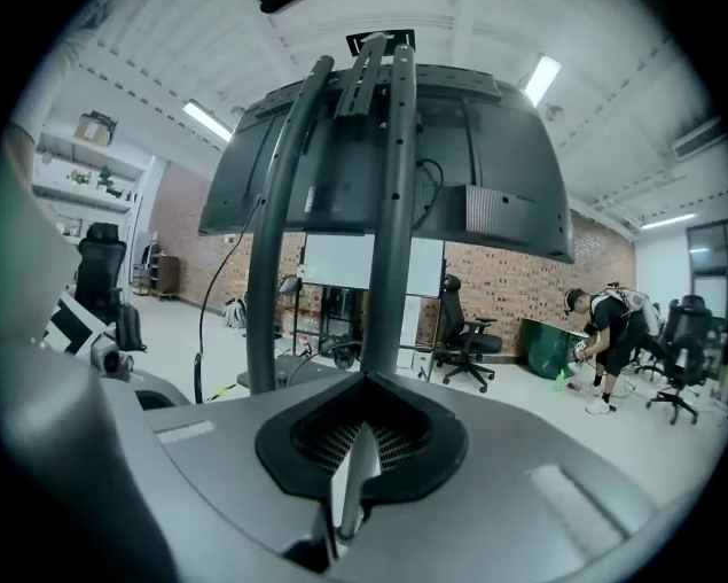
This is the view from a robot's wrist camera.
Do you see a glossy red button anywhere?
no
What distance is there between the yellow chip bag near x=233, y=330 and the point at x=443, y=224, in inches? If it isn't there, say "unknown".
unknown
How much distance separates the camera from the screen near x=488, y=158, in inches? If it isn't there, say "unknown".
approximately 10.9 inches
